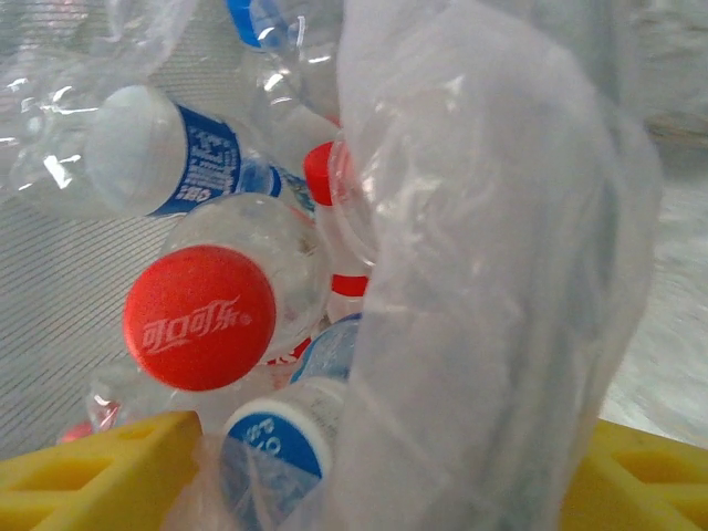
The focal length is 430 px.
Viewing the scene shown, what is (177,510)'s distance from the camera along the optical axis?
0.269 feet

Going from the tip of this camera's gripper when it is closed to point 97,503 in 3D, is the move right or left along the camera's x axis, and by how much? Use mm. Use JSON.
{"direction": "left", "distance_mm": 36}

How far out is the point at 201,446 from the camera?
0.303 feet

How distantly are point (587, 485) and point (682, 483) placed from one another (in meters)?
0.01

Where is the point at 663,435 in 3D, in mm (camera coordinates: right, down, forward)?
(187, 103, 260)

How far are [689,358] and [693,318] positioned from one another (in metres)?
0.03

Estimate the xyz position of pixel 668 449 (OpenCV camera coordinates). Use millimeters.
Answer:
(52, 30, 71)

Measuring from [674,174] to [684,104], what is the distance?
0.149ft

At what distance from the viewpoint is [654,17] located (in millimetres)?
284

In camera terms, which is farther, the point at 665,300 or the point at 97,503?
the point at 665,300

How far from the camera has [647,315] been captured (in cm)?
27.0

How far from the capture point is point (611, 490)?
6.2 cm

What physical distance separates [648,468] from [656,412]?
242mm

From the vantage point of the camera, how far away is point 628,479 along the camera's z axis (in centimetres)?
6.2

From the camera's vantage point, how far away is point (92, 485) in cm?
6.2

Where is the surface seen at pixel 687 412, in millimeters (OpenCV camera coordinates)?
(198, 87, 255)

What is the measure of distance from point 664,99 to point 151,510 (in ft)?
1.13

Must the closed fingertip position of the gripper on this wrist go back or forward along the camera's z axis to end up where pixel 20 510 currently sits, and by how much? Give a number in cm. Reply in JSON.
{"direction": "back", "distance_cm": 3.5}

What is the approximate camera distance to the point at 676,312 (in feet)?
0.86

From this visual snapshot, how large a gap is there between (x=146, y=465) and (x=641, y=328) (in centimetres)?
29.4

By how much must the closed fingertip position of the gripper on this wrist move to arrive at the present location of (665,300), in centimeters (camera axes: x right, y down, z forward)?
(19.1, -1.4, 17.2)

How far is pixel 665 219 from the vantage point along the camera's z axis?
10.59 inches
